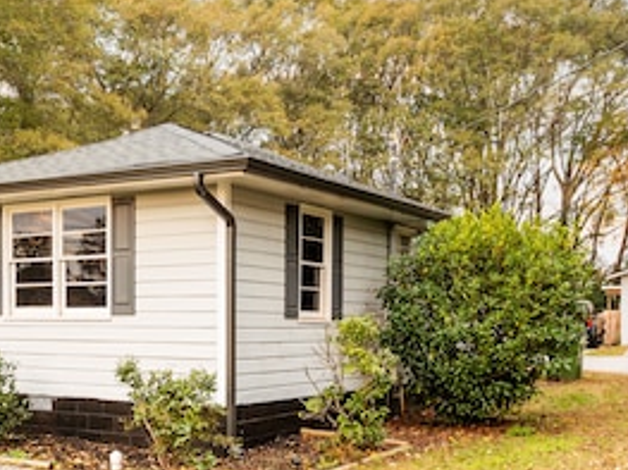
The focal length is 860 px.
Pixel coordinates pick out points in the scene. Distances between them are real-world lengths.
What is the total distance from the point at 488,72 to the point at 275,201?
22.8 meters

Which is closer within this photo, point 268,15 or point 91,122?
point 91,122

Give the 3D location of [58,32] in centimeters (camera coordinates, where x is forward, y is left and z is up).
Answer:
(2003, 611, 486)

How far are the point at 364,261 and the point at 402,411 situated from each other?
2193 millimetres

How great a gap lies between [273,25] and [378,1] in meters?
4.97

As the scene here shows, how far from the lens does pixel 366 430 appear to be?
922cm

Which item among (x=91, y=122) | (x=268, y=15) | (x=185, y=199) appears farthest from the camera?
(x=268, y=15)

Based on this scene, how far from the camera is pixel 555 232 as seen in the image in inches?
441

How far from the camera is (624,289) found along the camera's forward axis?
95.7ft

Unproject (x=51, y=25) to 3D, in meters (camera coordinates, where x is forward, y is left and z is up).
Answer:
(19.86, 6.24, 5.00)

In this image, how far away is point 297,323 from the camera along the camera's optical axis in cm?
1009

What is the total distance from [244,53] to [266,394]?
21217mm

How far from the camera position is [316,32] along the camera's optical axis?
30033 mm

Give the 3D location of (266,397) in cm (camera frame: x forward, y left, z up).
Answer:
(938, 53, -175)

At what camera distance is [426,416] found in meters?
12.1

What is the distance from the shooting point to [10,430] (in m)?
9.53

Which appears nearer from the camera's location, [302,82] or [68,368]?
[68,368]

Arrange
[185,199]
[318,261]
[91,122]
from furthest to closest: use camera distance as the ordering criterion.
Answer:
[91,122] > [318,261] > [185,199]

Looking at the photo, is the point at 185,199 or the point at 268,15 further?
the point at 268,15

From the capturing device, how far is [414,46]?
3120cm

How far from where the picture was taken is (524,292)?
418 inches

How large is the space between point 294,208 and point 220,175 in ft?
6.17

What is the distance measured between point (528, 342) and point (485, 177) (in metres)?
21.4
